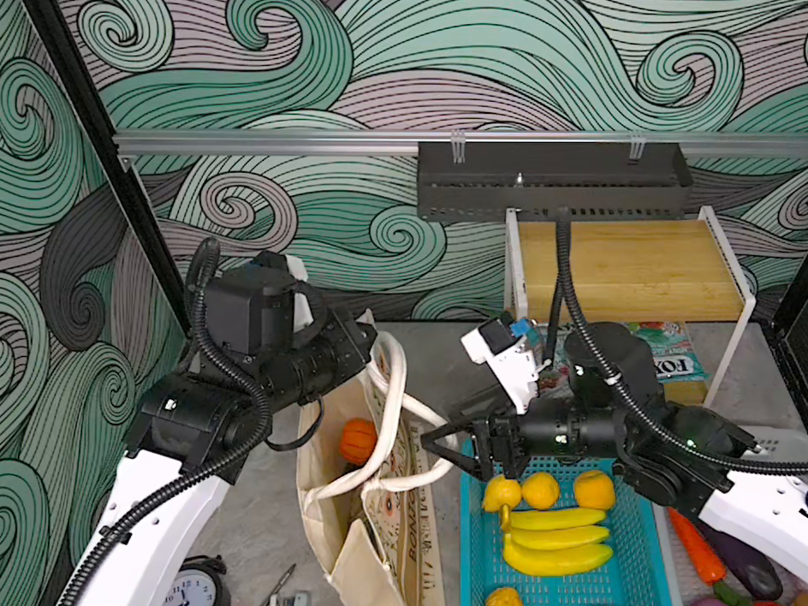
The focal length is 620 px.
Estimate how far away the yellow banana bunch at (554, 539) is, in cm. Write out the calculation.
Physical size ≈ 15.1 cm
Endpoints: (502, 539), (606, 539)
Size in the image = 606 - 502 = 104 px
Distance = focal length * physical size / size in the image = 620 * 15.1 / 104 = 90.0 cm
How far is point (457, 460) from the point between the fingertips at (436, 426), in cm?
6.2
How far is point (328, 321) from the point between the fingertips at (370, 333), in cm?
10.8
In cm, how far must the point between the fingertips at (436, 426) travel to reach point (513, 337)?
13.6
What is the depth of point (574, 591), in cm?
89.8
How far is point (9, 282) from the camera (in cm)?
78.3
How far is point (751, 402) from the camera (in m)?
1.121
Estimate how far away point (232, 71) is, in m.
0.894
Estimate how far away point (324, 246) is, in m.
1.158
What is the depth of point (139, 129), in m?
0.961
